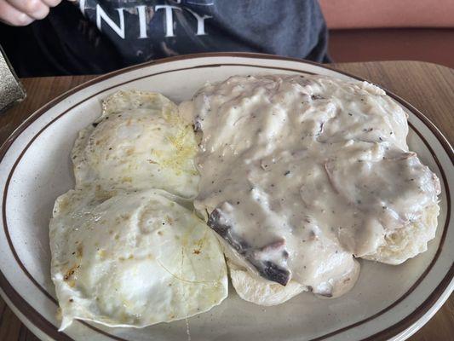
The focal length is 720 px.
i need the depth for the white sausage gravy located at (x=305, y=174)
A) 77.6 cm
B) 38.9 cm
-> B) 38.9 cm
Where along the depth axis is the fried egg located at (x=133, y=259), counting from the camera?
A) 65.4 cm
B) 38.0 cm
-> B) 38.0 cm
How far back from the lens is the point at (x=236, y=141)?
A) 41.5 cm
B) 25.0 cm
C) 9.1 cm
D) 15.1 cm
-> A) 41.5 cm
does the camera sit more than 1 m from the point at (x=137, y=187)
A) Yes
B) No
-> B) No
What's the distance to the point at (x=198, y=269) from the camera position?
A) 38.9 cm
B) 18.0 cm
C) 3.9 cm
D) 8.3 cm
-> A) 38.9 cm
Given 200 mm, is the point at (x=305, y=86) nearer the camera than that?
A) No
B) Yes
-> A) No
